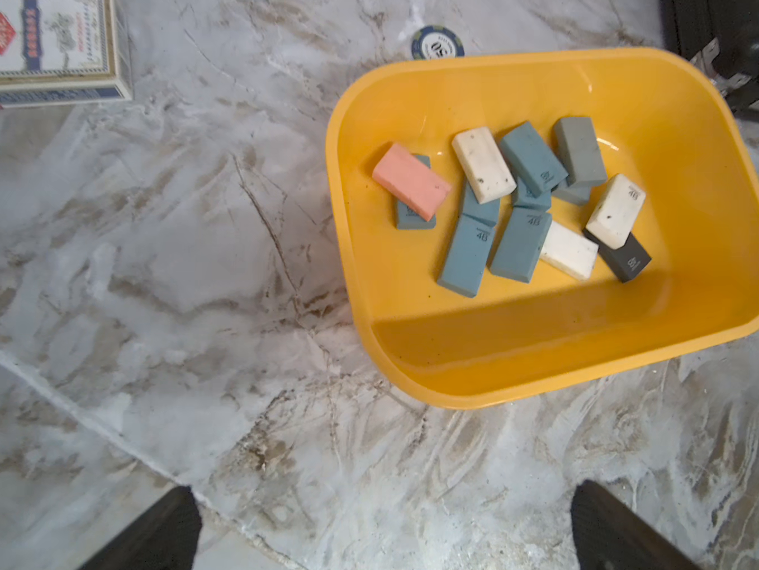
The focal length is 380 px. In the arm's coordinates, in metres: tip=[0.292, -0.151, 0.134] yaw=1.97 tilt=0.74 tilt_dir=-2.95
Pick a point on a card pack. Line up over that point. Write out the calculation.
Card pack: pixel (26, 45)
Going straight down, the gripper lands at: (344, 441)
Gap right in the image: about -0.183 m
Gap up in the image: about 0.201 m
Image right, in the arm's axes = (cos(yaw), sin(yaw)) = (cos(1.97), sin(1.97)) = (-0.389, 0.921)
Image up, in the arm's axes = (-sin(yaw), cos(yaw)) = (-0.921, -0.389)
Move = gap right * image right + gap up * image up = -0.183 * (-0.389, 0.921) + 0.201 * (-0.921, -0.389) = (-0.114, -0.247) m
Target = tip + move = (0.292, -0.151) + (-0.114, -0.247) = (0.178, -0.398) m
Length of the move = sqrt((-0.114)^2 + (-0.247)^2) = 0.272 m
Lined up already (within 0.02 m)? 0.272 >= 0.02, so no
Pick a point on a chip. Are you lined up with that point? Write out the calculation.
Chip: pixel (436, 45)
Going straight down, the gripper lands at: (344, 441)
Gap right in the image: about 0.060 m
Gap up in the image: about 0.256 m
Image right, in the arm's axes = (cos(yaw), sin(yaw)) = (cos(1.97), sin(1.97)) = (-0.389, 0.921)
Image up, in the arm's axes = (-sin(yaw), cos(yaw)) = (-0.921, -0.389)
Move = gap right * image right + gap up * image up = 0.060 * (-0.389, 0.921) + 0.256 * (-0.921, -0.389) = (-0.259, -0.044) m
Target = tip + move = (0.292, -0.151) + (-0.259, -0.044) = (0.033, -0.195) m
Length of the move = sqrt((-0.259)^2 + (-0.044)^2) = 0.263 m
Lined up (within 0.02 m)? 0.263 >= 0.02, so no
